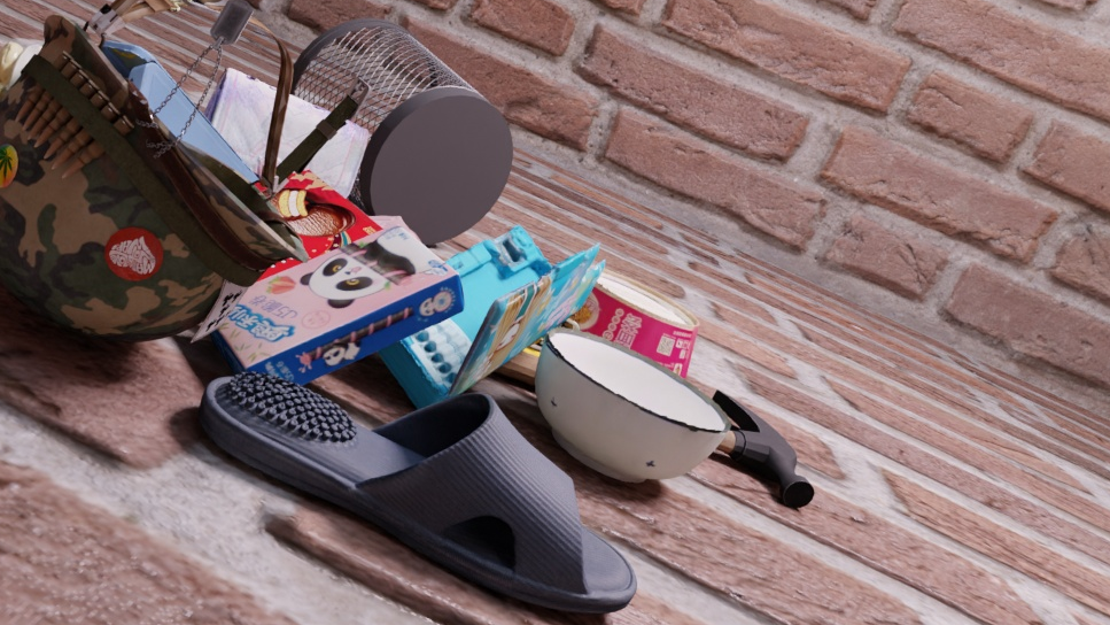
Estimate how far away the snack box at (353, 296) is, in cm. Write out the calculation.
Edges: (224, 356), (445, 263)
True size across the view ~ 15.8 cm
Apparent size = sqrt((445 - 224)**2 + (356 - 263)**2) = 240 px
Focal length ~ 1050 px
Distance from the camera = focal length * true size / apparent size = 1050 * 15.8 / 240 = 69.1 cm
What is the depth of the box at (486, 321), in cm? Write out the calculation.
Edges: (400, 386), (597, 245)
True size across the view ~ 18.6 cm
Apparent size = sqrt((597 - 400)**2 + (386 - 245)**2) = 242 px
Distance from the camera = focal length * true size / apparent size = 1050 * 18.6 / 242 = 80.7 cm
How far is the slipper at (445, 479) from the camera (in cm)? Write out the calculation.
Edges: (213, 379), (633, 598)
True size across the view ~ 26.7 cm
Apparent size = sqrt((633 - 213)**2 + (598 - 379)**2) = 474 px
Distance from the camera = focal length * true size / apparent size = 1050 * 26.7 / 474 = 59.1 cm
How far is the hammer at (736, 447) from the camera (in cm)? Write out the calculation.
Edges: (515, 356), (815, 491)
True size across the view ~ 29.1 cm
Apparent size = sqrt((815 - 515)**2 + (491 - 356)**2) = 329 px
Distance from the camera = focal length * true size / apparent size = 1050 * 29.1 / 329 = 92.9 cm
